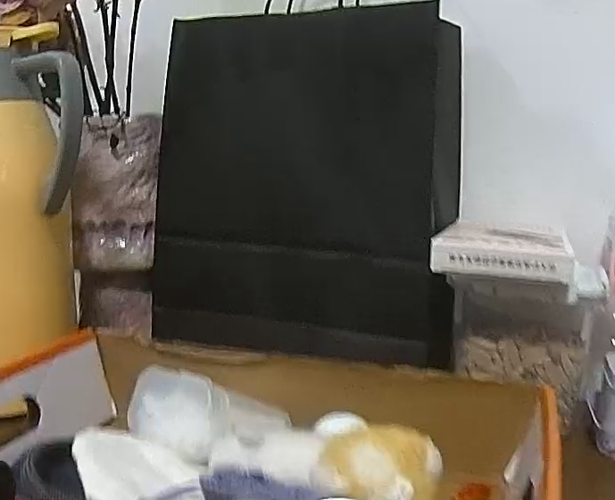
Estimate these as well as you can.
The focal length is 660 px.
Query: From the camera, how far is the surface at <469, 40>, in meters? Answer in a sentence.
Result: The depth of the surface at <469, 40> is 0.576 m.
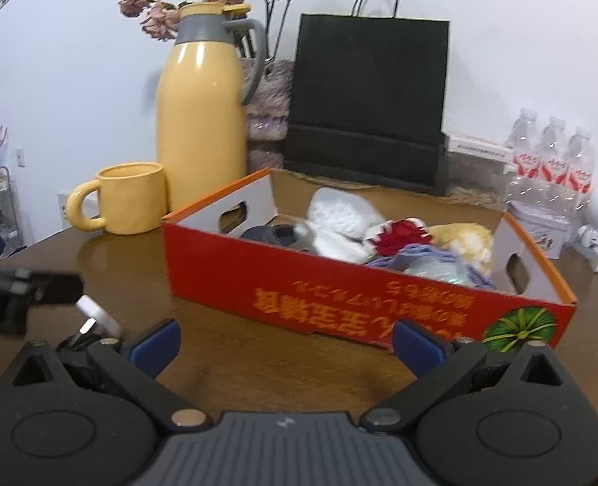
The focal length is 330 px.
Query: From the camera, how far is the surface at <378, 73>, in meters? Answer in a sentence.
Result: The depth of the surface at <378, 73> is 0.456 m.
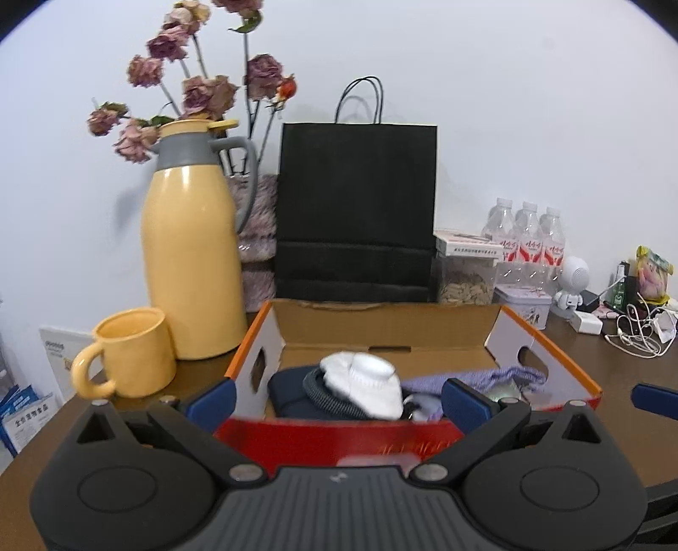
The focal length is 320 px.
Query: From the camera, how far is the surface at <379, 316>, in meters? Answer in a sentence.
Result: The depth of the surface at <379, 316> is 0.409 m.
